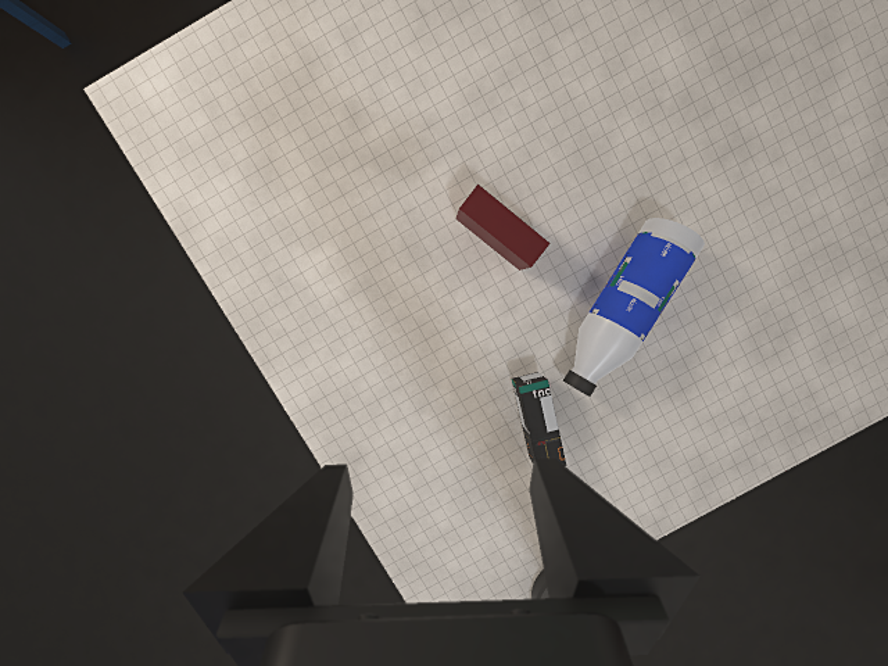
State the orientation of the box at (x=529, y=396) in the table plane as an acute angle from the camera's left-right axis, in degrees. 76 degrees
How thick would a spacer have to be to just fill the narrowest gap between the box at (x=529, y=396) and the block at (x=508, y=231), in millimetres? 108 millimetres
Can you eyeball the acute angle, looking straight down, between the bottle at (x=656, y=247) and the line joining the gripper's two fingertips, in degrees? 58 degrees
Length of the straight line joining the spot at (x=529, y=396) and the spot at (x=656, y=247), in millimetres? 179 millimetres
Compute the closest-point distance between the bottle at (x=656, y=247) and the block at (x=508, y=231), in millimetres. 74 millimetres
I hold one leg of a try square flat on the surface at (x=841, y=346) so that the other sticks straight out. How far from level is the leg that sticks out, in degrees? 90 degrees
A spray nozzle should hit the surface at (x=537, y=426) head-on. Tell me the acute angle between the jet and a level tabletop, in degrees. 89 degrees
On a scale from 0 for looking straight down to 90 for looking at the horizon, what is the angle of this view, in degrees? 6 degrees
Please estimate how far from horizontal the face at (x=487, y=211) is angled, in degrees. 0 degrees
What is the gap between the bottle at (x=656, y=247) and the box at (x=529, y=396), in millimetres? 17 millimetres
